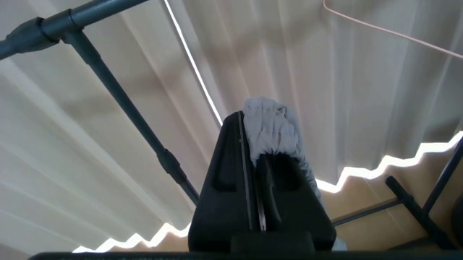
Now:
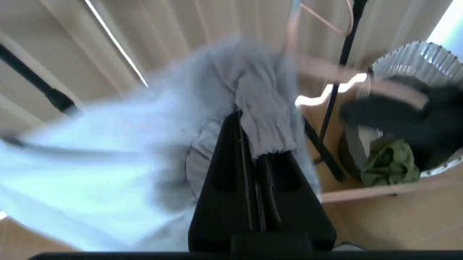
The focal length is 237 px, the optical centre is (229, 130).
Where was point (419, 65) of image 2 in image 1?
out of view
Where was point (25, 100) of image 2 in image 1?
[118, 151]
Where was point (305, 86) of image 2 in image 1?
[395, 144]
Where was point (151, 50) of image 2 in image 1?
[240, 106]
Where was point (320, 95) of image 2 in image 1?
[414, 155]
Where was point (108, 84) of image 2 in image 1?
[192, 139]
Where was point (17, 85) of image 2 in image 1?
[114, 138]
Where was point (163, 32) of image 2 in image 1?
[254, 89]
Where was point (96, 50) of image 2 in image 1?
[189, 107]
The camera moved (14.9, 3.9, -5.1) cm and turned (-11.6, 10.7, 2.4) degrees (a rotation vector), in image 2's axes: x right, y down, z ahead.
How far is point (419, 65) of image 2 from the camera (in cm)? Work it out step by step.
Match in image 1: out of view, so can't triangulate
Depth ≈ 93.4 cm
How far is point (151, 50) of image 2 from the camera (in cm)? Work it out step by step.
Match in image 1: (240, 106)
Lens distortion: small
Corrected for the turn = (240, 106) rotated by (11.6, -10.7, -2.4) degrees = (193, 56)
Shift in x = 193 - 151 = 42 px
Pixels from centre = 193 - 229 = -36 px
Depth = (focal length * move right - pixels from centre * move ahead) / shift = (237 * 14.9 - (-36) * (-5.1)) / 42 = (3531.3 - 183.6) / 42 = 3347.7 / 42 = 79.7 cm
